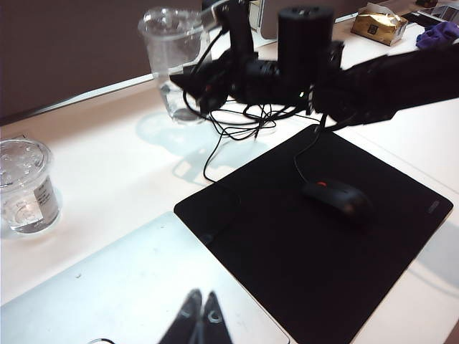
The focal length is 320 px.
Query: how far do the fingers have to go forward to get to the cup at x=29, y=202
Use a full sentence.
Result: The axial distance from the jaws to the cup at x=29, y=202 is 10.2 inches.
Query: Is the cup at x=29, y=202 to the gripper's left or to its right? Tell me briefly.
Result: Measured against the claw, the cup at x=29, y=202 lies left.
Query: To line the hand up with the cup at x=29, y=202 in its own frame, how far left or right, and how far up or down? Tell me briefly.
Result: You'd move 9.5 inches left and 5.6 inches down.
